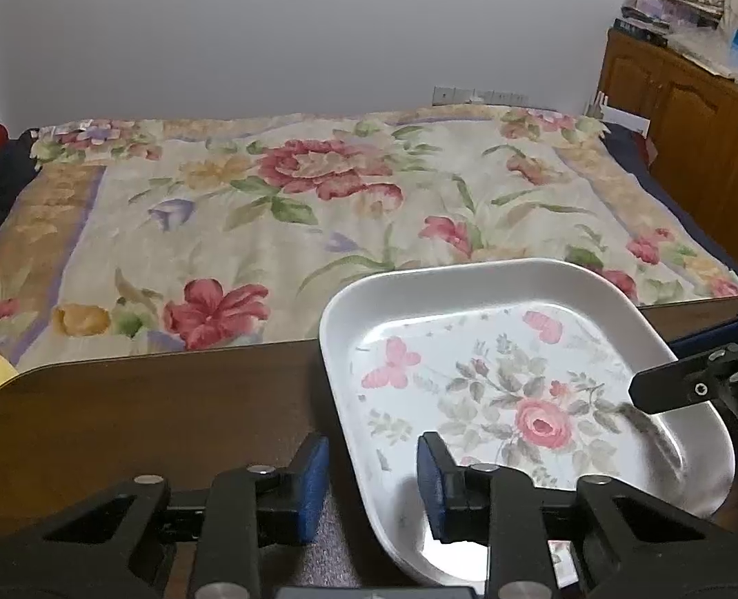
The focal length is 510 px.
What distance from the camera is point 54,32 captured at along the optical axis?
56.85 inches

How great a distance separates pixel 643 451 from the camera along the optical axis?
17.8 centimetres

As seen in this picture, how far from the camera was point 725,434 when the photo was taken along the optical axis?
0.522 ft

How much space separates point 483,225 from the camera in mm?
849

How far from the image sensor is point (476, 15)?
175.0 centimetres

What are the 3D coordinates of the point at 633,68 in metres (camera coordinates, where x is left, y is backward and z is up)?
(-1.064, -1.733, 0.955)

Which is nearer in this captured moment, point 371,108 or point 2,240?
point 2,240

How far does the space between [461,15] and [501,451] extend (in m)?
1.967

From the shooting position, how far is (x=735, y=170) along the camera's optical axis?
130.7 cm

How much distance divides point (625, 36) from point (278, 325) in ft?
6.480

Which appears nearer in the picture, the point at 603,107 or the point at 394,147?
the point at 394,147

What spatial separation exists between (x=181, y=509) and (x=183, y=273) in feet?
2.094

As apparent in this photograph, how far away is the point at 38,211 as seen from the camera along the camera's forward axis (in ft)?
2.437

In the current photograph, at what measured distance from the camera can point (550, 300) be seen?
24.3 cm

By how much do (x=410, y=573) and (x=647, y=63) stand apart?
6.962ft

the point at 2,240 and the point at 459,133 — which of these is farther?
the point at 459,133

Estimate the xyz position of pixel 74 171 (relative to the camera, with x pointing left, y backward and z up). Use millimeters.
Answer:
(579, -868, 257)
